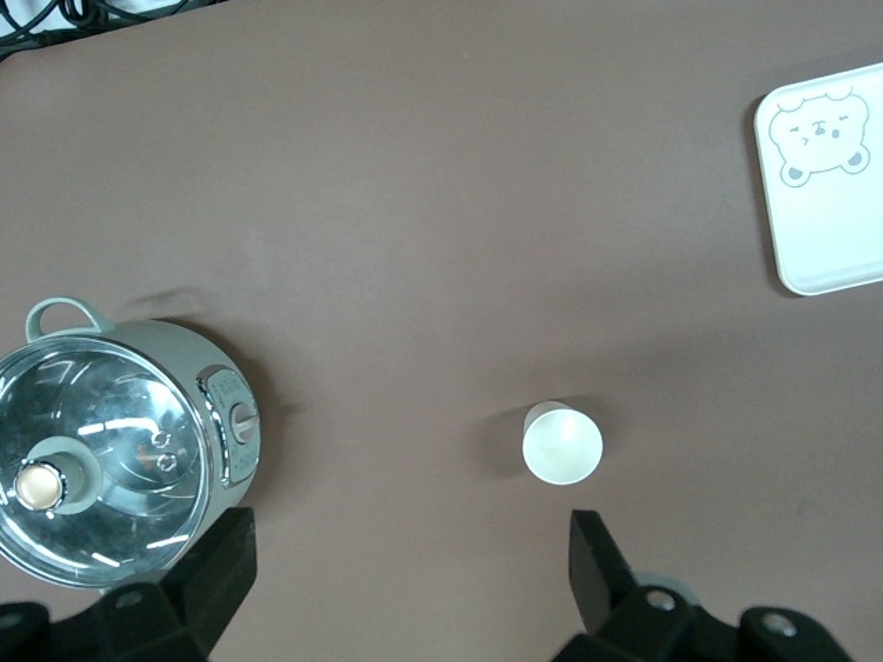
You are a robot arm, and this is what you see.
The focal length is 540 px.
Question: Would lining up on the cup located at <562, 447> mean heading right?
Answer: yes

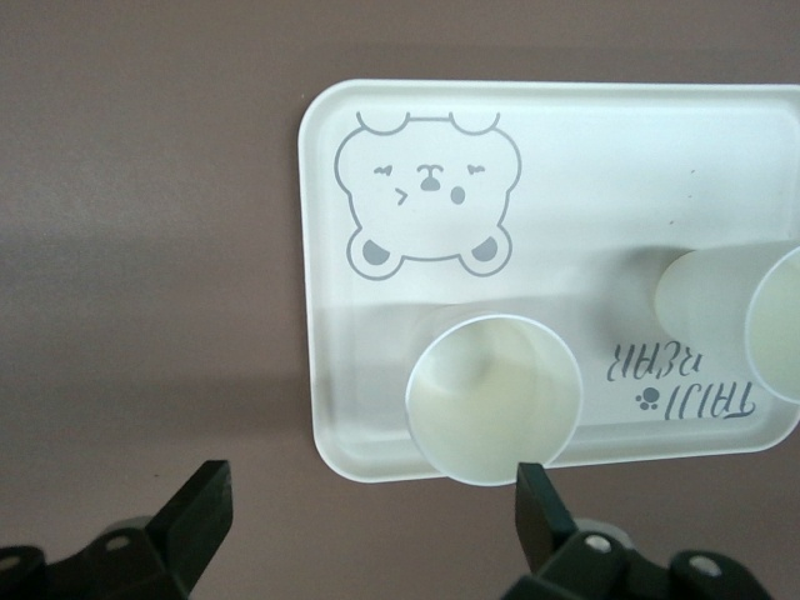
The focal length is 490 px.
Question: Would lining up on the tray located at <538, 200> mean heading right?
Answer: yes

